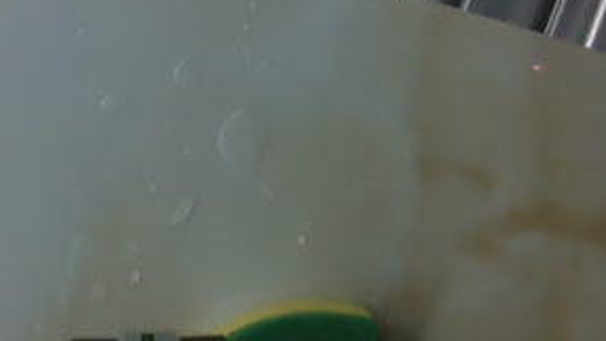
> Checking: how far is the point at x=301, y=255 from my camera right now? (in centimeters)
Approximately 43.9cm.
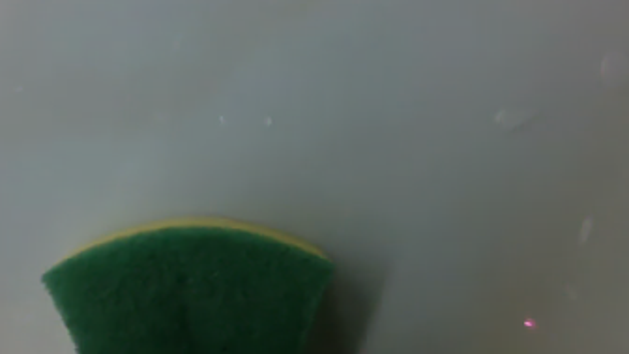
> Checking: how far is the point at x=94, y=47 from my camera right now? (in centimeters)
Approximately 25.0cm.
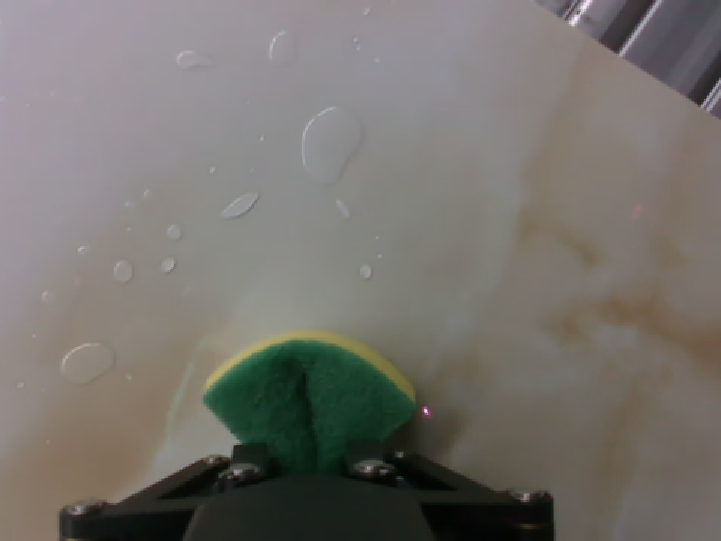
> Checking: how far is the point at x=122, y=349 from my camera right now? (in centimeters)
Approximately 25.6cm.
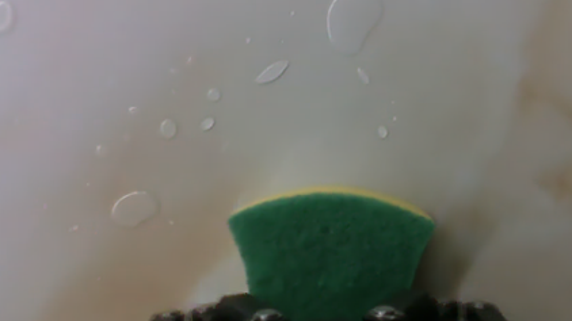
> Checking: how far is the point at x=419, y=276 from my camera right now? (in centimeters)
Approximately 26.8cm.
